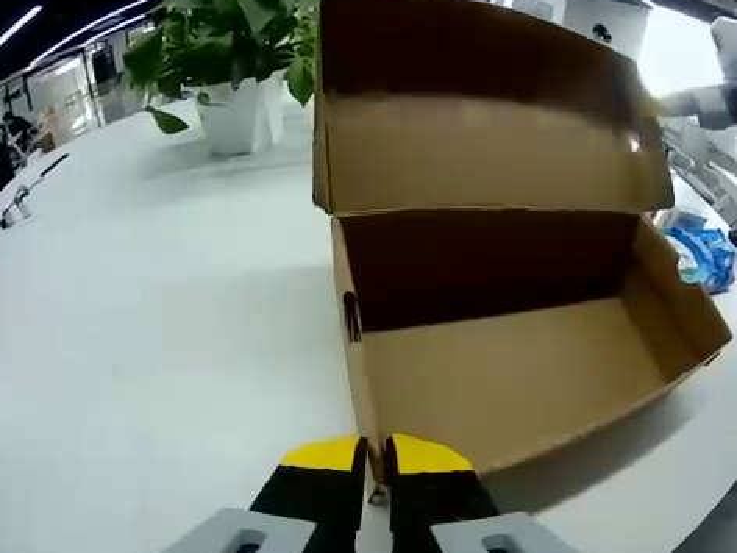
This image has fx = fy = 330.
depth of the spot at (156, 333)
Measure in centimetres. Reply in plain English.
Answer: Approximately 24.0 cm.
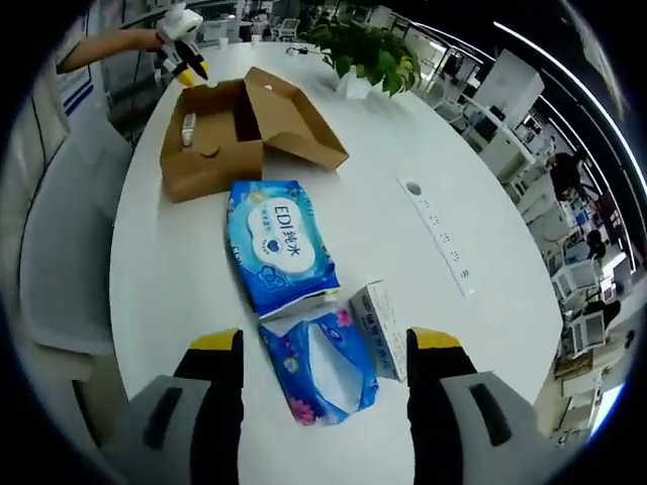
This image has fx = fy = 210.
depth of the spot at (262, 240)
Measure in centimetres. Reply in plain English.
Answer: Approximately 24.3 cm.
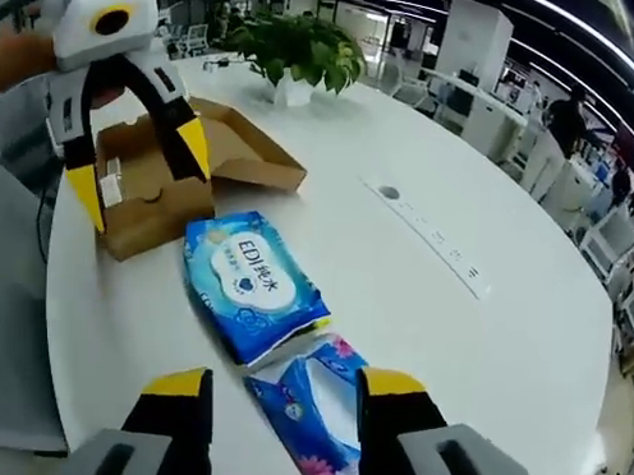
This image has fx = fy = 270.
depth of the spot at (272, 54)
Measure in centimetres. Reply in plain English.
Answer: Approximately 56.9 cm.
